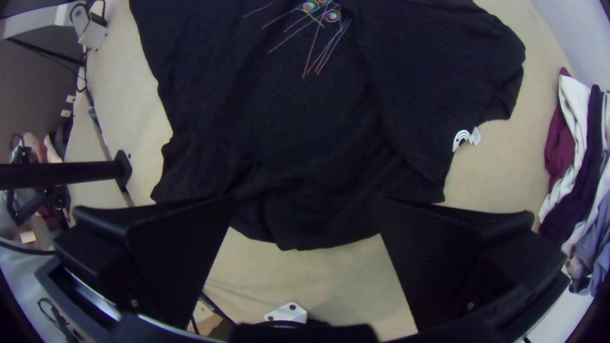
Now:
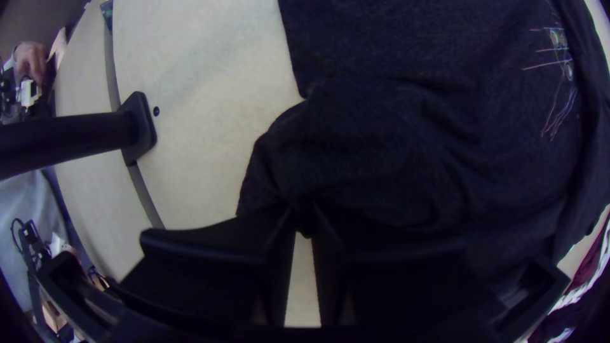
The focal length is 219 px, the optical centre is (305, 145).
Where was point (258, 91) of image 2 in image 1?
[158, 130]
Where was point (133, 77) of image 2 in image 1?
[116, 143]
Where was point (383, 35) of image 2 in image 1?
[186, 90]
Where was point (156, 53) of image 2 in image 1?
[124, 129]
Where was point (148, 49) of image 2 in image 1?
[120, 129]
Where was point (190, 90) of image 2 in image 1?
[139, 140]
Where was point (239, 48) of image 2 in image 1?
[150, 117]
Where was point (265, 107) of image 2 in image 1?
[161, 135]
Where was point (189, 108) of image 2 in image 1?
[140, 147]
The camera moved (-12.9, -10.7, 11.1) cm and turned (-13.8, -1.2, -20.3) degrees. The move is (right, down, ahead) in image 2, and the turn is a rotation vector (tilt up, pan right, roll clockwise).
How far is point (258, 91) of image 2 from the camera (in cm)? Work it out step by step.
In image 1: (158, 130)
Lens distortion: too large to triangulate
Estimated depth: about 10.4 cm
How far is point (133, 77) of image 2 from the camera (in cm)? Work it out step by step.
In image 1: (116, 143)
Lens distortion: too large to triangulate
Estimated depth: about 11.7 cm
